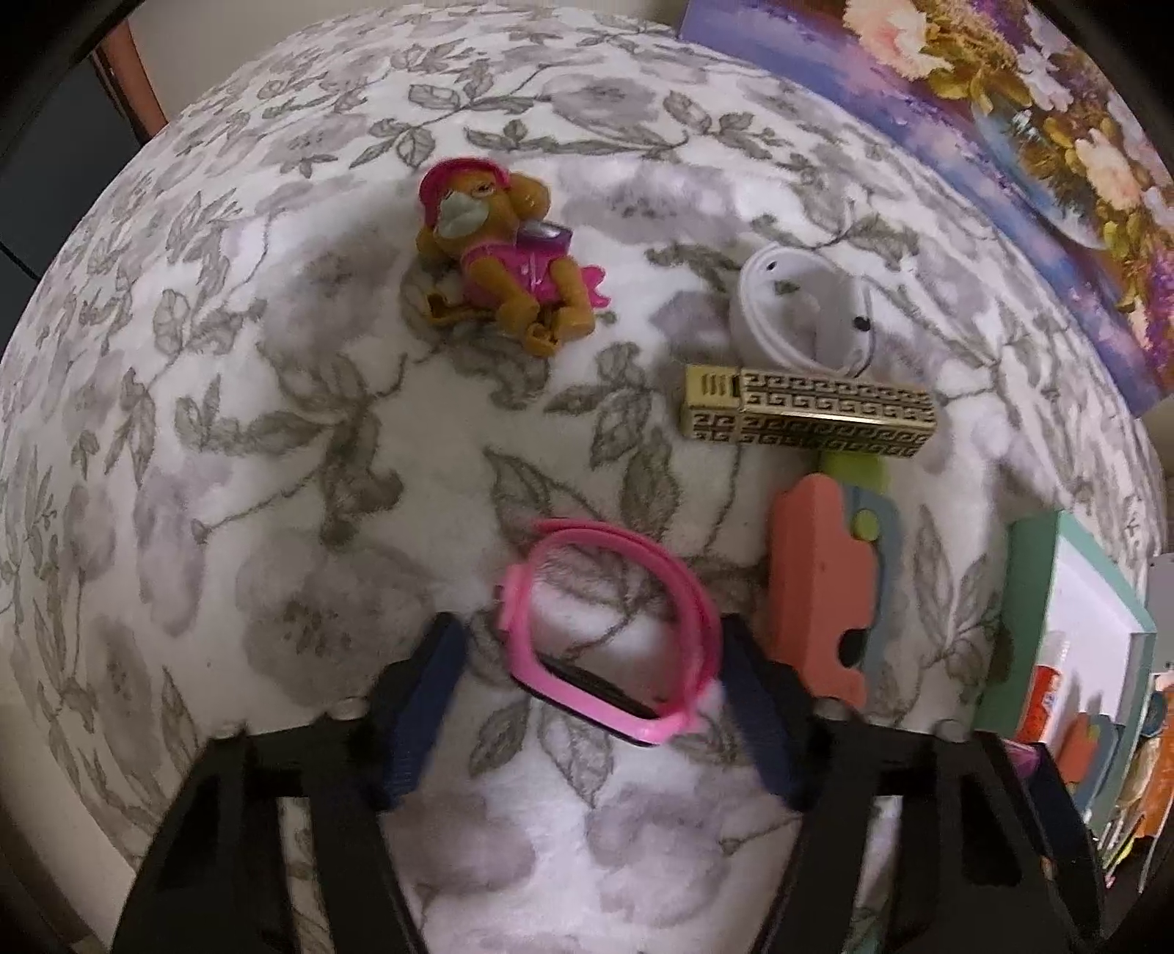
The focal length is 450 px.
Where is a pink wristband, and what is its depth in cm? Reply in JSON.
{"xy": [698, 627], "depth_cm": 11.5}
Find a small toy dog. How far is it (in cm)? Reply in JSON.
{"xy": [483, 213], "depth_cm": 11.6}
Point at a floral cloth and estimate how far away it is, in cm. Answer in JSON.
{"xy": [254, 468], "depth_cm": 12.4}
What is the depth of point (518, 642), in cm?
10.8
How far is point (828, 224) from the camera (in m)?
0.158
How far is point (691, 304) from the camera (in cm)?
14.6
